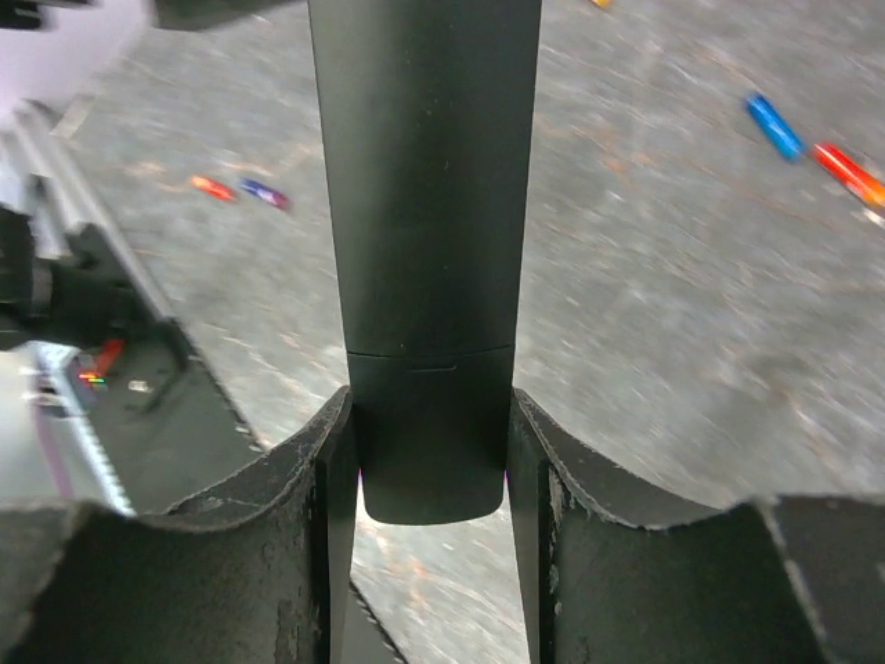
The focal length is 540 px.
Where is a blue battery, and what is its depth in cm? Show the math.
Location: (761, 109)
Opposite edges: (749, 95), (799, 156)
Size in pixels = sqrt((799 - 749)^2 + (156 - 95)^2) = 79 px
True size: about 4.5 cm
Depth = focal length * true size / size in pixels = 540 * 4.5 / 79 = 30.8 cm
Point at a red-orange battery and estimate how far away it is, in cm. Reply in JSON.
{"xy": [827, 155], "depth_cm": 27.9}
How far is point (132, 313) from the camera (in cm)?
44.3
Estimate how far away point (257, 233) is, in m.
0.42
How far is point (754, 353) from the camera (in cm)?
28.0
